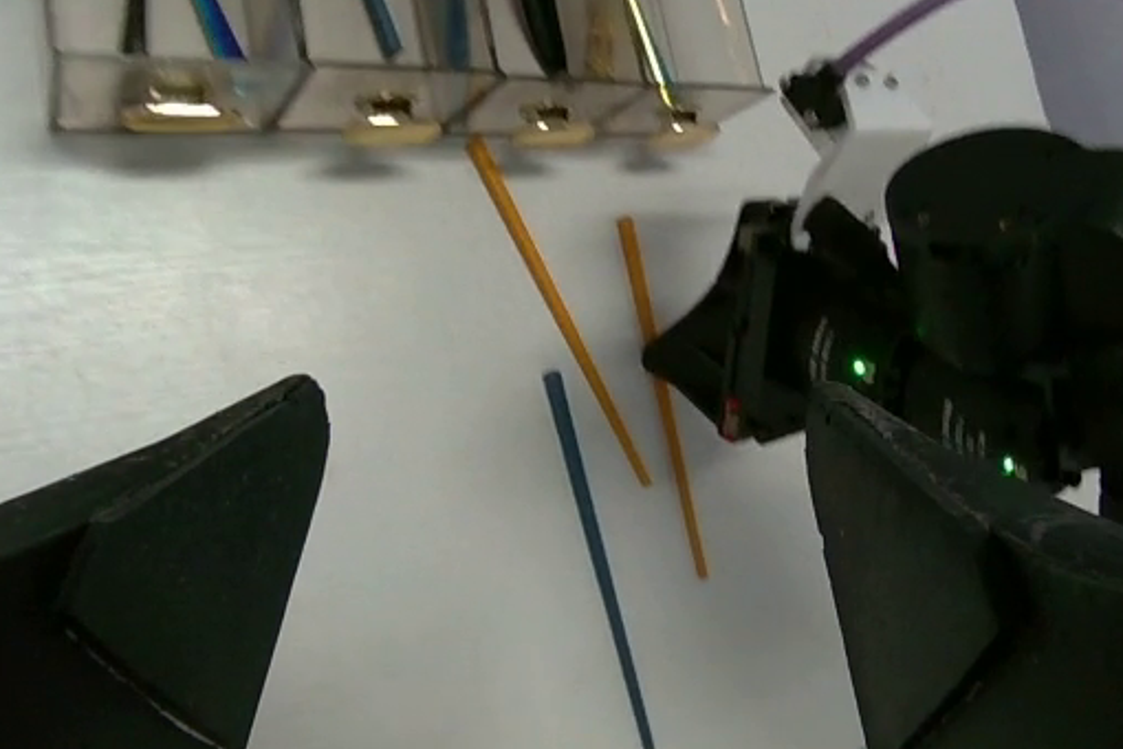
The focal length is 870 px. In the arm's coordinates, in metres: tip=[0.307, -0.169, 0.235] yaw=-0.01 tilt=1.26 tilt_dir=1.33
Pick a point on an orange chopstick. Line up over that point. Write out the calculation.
Orange chopstick: pixel (626, 225)
Spot straight below the gripper: (240, 486)
Gap right in the picture ≈ 0.175 m
Gap up in the picture ≈ 0.144 m
Picture right, in the arm's axes = (cos(yaw), sin(yaw)) = (cos(-0.01), sin(-0.01)) = (1.000, -0.010)
Picture up, in the arm's axes = (-sin(yaw), cos(yaw)) = (0.010, 1.000)
Move = gap right · picture right + gap up · picture up = 0.175 · (1.000, -0.010) + 0.144 · (0.010, 1.000) = (0.176, 0.142) m
New position = tip + move = (0.307, -0.169) + (0.176, 0.142) = (0.483, -0.027) m
Distance to move = √(0.176² + 0.142²) = 0.226 m
Lined up before the move (within 0.02 m)? 0.226 ≥ 0.02, so no
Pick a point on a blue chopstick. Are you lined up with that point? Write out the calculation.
Blue chopstick: pixel (553, 380)
Spot straight below the gripper: (240, 486)
Gap right in the picture ≈ 0.133 m
Gap up in the picture ≈ 0.057 m
Picture right, in the arm's axes = (cos(yaw), sin(yaw)) = (cos(-0.01), sin(-0.01)) = (1.000, -0.010)
Picture up, in the arm's axes = (-sin(yaw), cos(yaw)) = (0.010, 1.000)
Move = gap right · picture right + gap up · picture up = 0.133 · (1.000, -0.010) + 0.057 · (0.010, 1.000) = (0.134, 0.056) m
New position = tip + move = (0.307, -0.169) + (0.134, 0.056) = (0.441, -0.113) m
Distance to move = √(0.134² + 0.056²) = 0.145 m
Lined up (within 0.02 m)? 0.145 ≥ 0.02, so no
